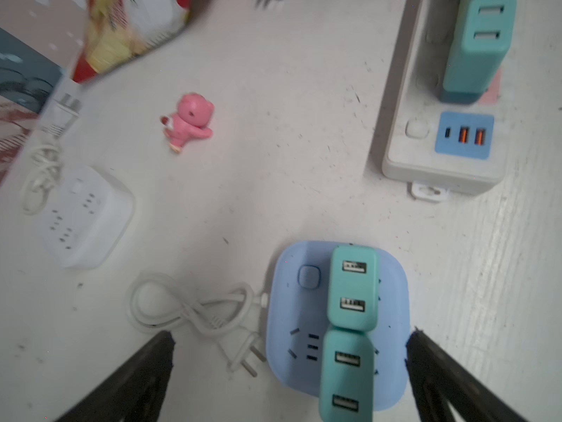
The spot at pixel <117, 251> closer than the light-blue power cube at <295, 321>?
No
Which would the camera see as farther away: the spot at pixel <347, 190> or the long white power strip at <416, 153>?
It would be the spot at pixel <347, 190>.
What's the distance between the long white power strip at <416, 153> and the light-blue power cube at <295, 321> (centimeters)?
Looks like 14.8 cm.
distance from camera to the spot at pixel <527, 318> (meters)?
Estimated at 0.157 m.
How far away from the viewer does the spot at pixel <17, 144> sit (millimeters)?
The depth is 411 mm.
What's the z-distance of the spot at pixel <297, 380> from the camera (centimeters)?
About 16.7 cm from the camera.
